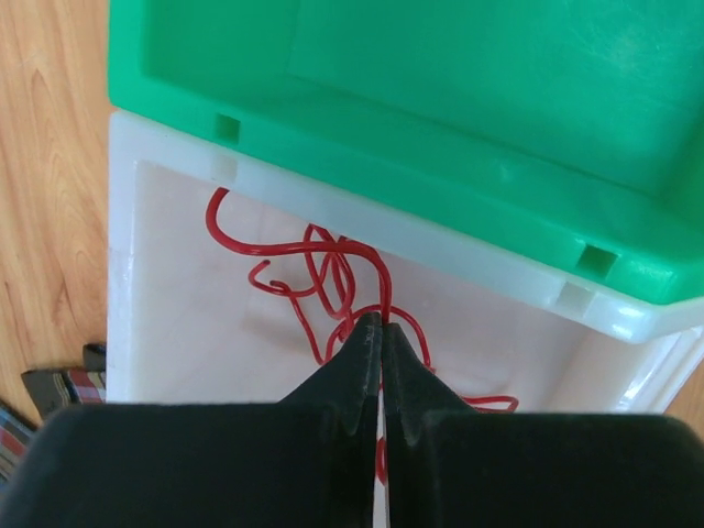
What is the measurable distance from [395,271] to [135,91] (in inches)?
4.50

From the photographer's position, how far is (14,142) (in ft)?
0.809

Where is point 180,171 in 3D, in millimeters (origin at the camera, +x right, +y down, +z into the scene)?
(-44, -24, 126)

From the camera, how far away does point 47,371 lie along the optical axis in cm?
29.7

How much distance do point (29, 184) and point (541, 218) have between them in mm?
259

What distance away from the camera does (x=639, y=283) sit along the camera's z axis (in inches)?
3.80

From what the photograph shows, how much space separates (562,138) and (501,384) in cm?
10.4

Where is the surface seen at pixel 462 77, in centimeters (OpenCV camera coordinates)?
(3.9, -6.5, 16.3)

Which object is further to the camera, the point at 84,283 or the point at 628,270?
the point at 84,283

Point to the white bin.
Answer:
(174, 331)

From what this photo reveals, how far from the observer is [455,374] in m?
0.205

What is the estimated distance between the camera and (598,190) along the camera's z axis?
0.141 meters

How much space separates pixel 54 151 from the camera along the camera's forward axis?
24.0 centimetres

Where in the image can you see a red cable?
(333, 270)

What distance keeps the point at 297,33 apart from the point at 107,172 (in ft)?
0.396

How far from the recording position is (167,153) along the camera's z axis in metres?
0.125

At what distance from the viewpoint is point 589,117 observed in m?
0.154

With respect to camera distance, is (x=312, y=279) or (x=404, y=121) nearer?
(x=404, y=121)

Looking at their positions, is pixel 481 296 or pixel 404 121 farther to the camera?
pixel 481 296
